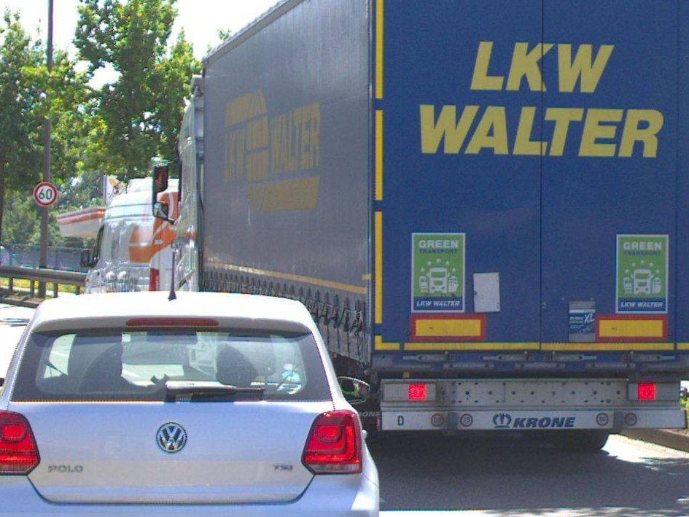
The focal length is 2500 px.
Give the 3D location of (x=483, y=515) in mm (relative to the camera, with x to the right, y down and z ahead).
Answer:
(881, 1627, 15841)

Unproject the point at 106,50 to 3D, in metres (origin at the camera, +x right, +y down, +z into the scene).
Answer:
(-5.21, -4.52, 54.80)

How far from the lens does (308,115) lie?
23.4 m

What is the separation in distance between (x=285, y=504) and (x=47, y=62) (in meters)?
57.7

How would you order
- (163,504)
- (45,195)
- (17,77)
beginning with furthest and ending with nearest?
(17,77)
(45,195)
(163,504)

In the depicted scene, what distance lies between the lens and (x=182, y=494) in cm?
943

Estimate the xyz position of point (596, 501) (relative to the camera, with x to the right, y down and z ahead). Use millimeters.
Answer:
(1700, 1630, 16848)

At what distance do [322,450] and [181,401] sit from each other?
1.87 ft

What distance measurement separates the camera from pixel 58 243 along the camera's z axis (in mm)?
75151

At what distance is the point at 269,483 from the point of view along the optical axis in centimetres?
946

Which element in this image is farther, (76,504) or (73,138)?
(73,138)

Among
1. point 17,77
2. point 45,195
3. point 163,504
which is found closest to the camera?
point 163,504

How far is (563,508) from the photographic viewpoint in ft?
53.7

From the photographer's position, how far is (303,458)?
9.51 metres

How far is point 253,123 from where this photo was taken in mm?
28337

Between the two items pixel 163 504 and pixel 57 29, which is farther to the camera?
pixel 57 29

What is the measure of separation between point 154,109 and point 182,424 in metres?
46.6

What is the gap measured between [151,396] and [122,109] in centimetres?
4462

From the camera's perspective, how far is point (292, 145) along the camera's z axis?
24443 mm

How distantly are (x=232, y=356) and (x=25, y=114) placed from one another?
56.7m

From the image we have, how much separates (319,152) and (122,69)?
33935 mm

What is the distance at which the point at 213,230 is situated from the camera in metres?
32.6
